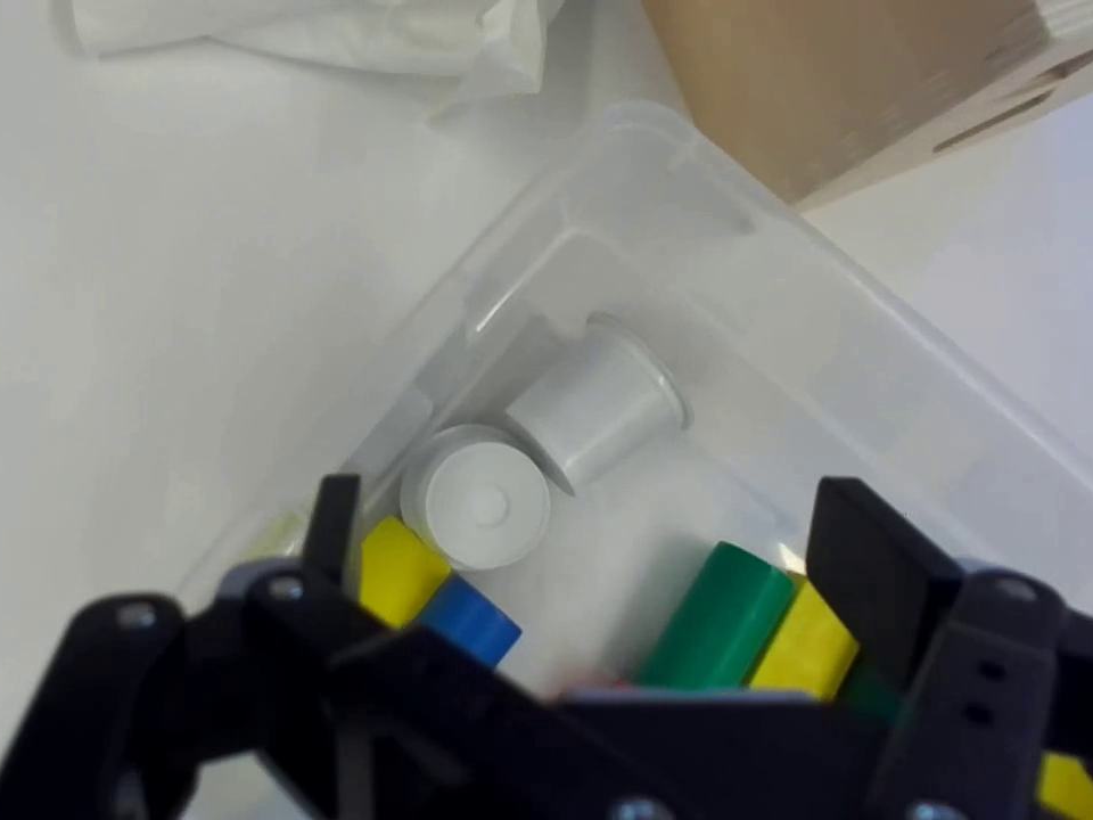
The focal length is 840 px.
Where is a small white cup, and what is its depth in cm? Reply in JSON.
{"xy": [600, 402], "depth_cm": 26.6}
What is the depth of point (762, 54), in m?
0.281
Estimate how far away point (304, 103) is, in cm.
31.0
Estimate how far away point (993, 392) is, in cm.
32.9
